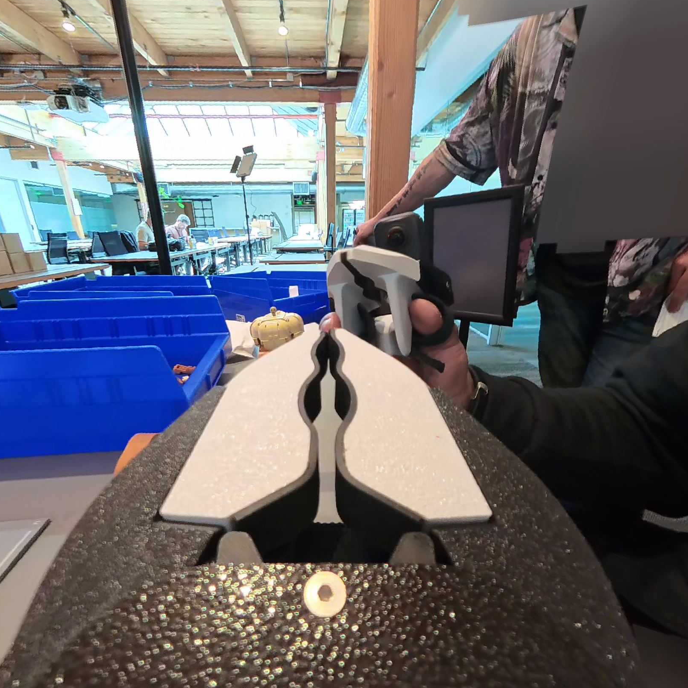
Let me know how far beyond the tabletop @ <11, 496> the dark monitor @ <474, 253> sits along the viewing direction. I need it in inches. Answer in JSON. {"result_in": 24.4}
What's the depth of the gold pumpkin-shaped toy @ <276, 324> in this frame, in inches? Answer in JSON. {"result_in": 19.1}
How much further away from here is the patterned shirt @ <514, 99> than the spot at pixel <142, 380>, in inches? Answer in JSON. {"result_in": 20.6}
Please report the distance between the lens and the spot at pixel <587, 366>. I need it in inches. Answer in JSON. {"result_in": 34.0}
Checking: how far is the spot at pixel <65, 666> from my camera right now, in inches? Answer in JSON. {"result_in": 1.5}
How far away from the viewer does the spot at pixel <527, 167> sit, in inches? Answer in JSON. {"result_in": 31.5}
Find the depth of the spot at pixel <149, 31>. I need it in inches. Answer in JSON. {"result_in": 178.9}
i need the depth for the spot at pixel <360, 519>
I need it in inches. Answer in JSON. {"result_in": 2.7}
